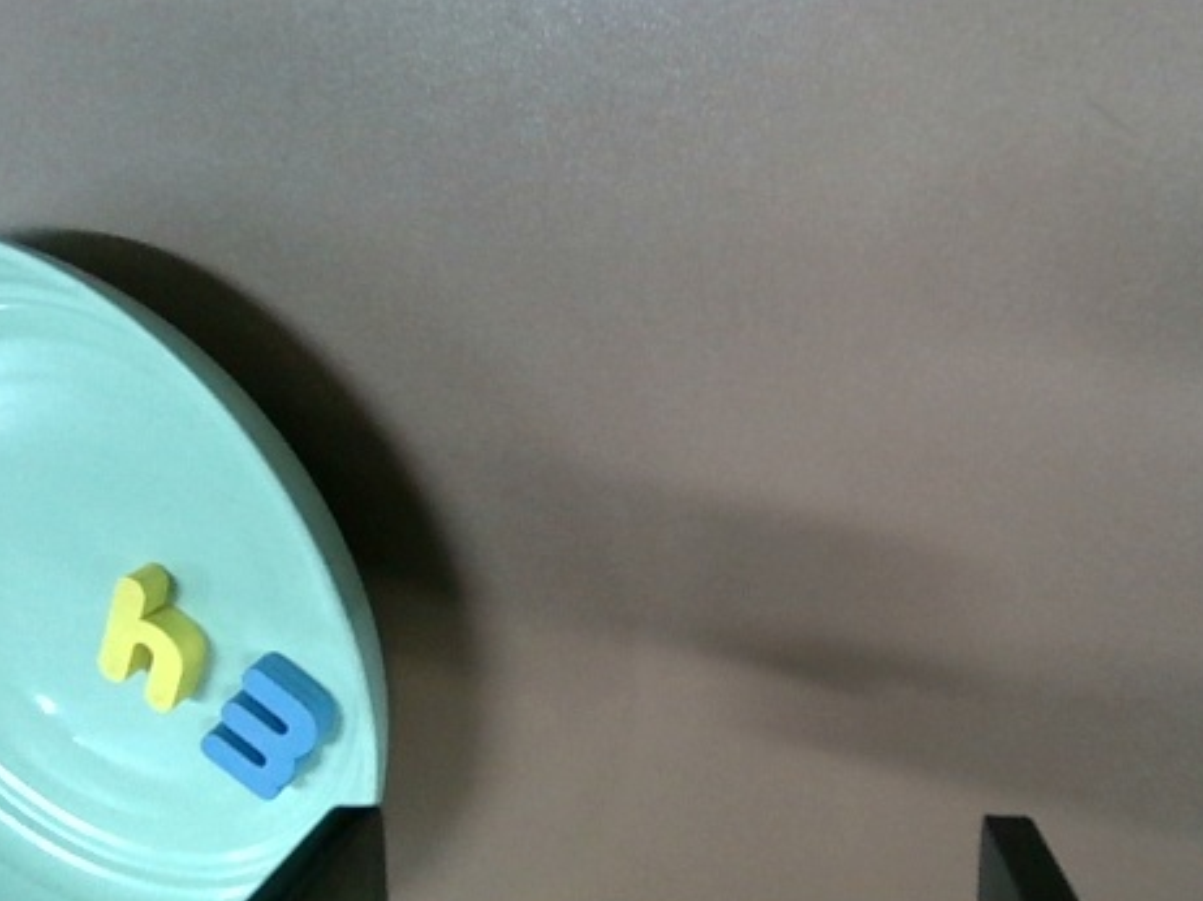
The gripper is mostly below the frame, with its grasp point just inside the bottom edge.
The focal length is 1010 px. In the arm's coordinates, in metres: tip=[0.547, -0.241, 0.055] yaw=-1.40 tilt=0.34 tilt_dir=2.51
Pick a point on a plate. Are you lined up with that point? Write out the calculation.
Plate: at (82, 451)
Going straight down, the gripper lands at: (768, 680)
Gap right in the image ≈ -0.171 m
Gap up in the image ≈ 0.044 m
Image right, in the arm's axes = (cos(yaw), sin(yaw)) = (cos(-1.40), sin(-1.40)) = (0.170, -0.985)
Image up, in the arm's axes = (-sin(yaw), cos(yaw)) = (0.985, 0.170)
Move = gap right × image right + gap up × image up = -0.171 × (0.170, -0.985) + 0.044 × (0.985, 0.170) = (0.014, 0.176) m
Goal = tip + move = (0.547, -0.241) + (0.014, 0.176) = (0.561, -0.065) m
Distance to move = √(0.014² + 0.176²) = 0.177 m
Lined up (within 0.02 m)? 0.177 ≥ 0.02, so no
